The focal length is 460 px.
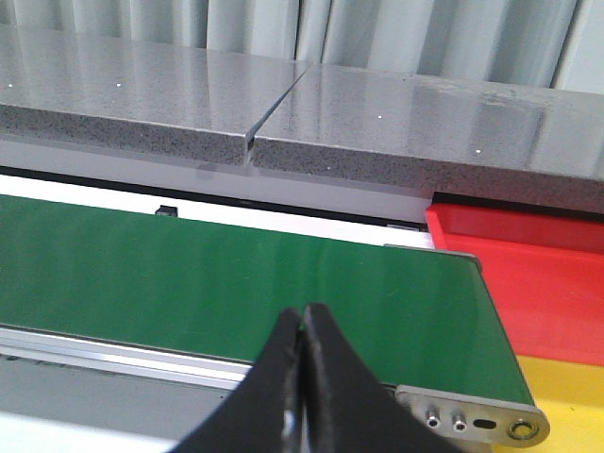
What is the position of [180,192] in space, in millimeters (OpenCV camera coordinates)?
(-151, -29, 594)

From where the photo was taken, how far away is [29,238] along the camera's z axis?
346 millimetres

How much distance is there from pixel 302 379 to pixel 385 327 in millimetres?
213

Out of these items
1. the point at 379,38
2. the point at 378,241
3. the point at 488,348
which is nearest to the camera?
the point at 488,348

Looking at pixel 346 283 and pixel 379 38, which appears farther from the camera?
pixel 379 38

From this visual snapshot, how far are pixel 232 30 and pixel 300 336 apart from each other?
1152mm

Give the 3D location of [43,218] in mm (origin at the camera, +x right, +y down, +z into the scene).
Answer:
(-203, 2, 373)

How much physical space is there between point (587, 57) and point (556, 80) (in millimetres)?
75

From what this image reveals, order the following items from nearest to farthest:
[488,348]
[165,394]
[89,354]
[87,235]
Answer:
[89,354] < [488,348] < [165,394] < [87,235]

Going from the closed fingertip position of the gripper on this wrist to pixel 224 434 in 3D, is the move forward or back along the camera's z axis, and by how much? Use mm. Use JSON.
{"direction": "back", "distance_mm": 52}

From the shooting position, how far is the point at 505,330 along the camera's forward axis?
0.990ft

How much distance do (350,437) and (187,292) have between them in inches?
10.10

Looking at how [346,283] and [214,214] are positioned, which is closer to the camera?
[346,283]

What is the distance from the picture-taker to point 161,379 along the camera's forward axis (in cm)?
26.2

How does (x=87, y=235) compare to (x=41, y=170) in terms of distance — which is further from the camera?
(x=41, y=170)

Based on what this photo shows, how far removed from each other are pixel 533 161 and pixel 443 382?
0.367 m

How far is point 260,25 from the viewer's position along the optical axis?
1092 mm

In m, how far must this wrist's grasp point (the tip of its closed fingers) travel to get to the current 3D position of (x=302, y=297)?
0.196

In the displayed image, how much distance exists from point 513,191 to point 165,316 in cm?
40.3

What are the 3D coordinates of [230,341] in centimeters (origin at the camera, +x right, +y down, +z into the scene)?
(-3.9, 7.2, 26.7)

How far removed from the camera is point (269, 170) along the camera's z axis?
1.817ft

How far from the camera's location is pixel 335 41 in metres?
1.088

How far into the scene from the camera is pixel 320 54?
1.109 m

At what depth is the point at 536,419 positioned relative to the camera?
24.3cm

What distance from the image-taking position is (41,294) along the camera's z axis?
289 mm

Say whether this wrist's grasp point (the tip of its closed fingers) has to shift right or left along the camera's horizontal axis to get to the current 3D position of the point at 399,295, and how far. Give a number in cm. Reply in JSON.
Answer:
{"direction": "right", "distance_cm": 6.7}

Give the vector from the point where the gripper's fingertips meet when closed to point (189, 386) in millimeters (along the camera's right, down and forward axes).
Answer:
(-65, 65, 149)
